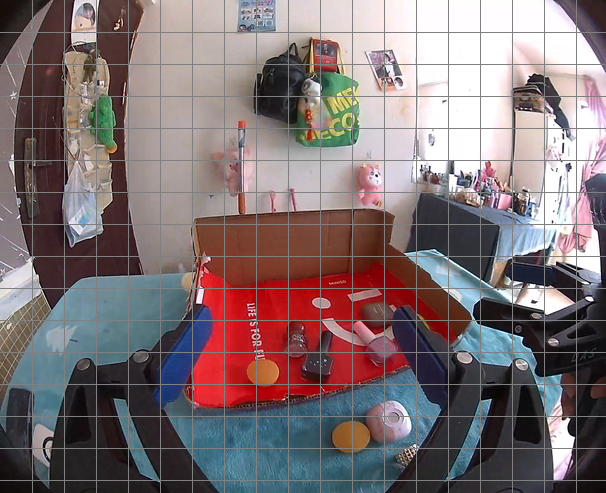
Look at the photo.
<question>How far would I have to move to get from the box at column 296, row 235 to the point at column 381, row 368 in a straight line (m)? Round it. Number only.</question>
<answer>0.26</answer>
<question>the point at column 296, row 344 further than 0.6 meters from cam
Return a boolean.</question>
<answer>False</answer>
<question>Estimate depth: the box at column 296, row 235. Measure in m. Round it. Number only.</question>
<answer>0.41</answer>
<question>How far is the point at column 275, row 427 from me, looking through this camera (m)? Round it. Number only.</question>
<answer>0.19</answer>
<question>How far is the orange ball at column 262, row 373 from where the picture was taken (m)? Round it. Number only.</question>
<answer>0.23</answer>
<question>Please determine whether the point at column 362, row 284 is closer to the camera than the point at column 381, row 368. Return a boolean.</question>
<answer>False</answer>
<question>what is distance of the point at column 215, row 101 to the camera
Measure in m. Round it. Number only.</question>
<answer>0.99</answer>
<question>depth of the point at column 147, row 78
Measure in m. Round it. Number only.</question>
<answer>0.83</answer>
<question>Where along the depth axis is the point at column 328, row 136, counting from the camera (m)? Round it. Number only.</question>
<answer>1.03</answer>
